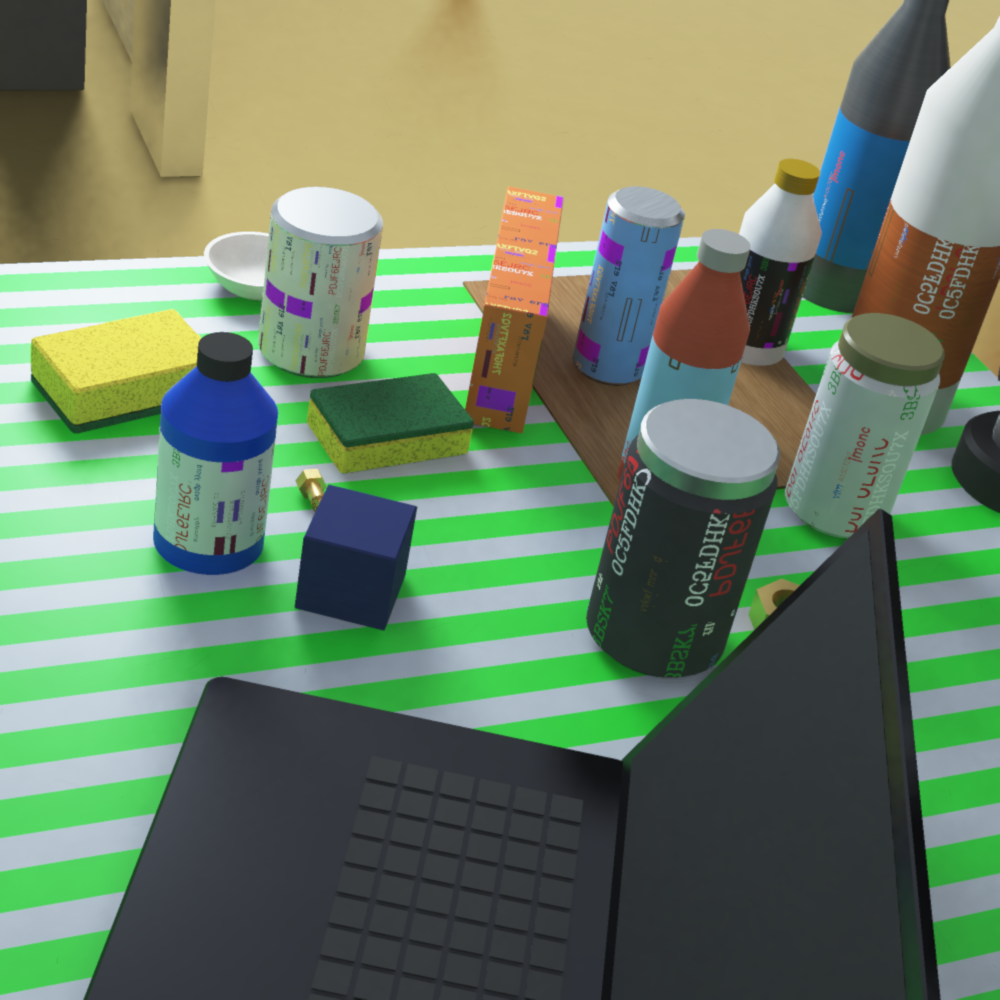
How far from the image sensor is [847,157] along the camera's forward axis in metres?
1.333

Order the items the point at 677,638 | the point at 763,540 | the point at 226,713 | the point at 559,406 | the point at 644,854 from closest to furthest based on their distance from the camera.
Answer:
the point at 644,854 → the point at 226,713 → the point at 677,638 → the point at 763,540 → the point at 559,406

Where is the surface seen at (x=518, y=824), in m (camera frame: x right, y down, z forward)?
(0.009, 0.163, 0.884)

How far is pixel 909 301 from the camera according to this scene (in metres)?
1.207

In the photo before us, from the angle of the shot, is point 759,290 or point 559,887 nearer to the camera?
point 559,887

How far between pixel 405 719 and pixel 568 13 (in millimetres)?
2885

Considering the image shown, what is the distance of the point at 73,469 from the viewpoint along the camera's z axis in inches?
42.28

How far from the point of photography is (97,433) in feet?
3.632

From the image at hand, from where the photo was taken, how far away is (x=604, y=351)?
122.9 cm

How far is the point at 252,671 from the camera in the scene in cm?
95.9

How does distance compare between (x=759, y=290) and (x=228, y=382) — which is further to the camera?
(x=759, y=290)

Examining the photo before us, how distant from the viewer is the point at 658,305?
121.8 centimetres

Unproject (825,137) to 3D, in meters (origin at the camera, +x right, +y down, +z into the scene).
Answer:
(0.610, -0.680, 3.302)

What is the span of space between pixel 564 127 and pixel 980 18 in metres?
1.358

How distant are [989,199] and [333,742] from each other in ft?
1.882

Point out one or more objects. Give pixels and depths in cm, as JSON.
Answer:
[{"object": "bottle", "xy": [779, 259], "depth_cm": 125.2}, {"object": "jar", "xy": [682, 537], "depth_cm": 94.5}]

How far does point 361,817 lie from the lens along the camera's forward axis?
870 millimetres

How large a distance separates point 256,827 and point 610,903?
17.6cm
